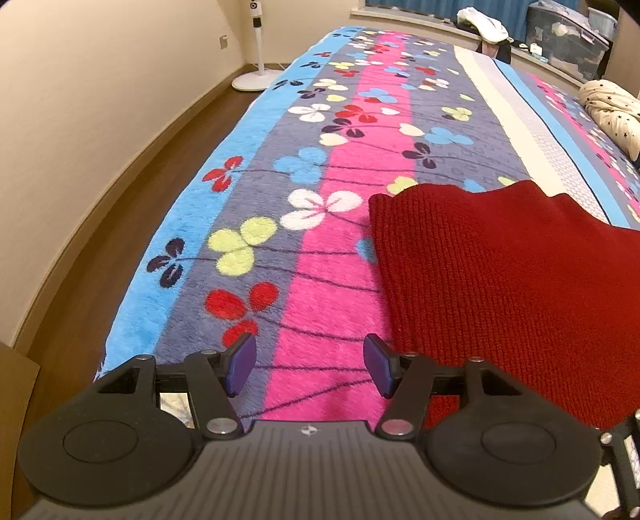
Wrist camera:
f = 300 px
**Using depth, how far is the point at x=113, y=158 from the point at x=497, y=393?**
The distance is about 130.5 centimetres.

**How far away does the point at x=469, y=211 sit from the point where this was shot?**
About 24.8 centimetres.

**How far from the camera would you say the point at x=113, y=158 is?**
I'd estimate 94.3 centimetres.

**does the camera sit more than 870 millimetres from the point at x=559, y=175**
No.

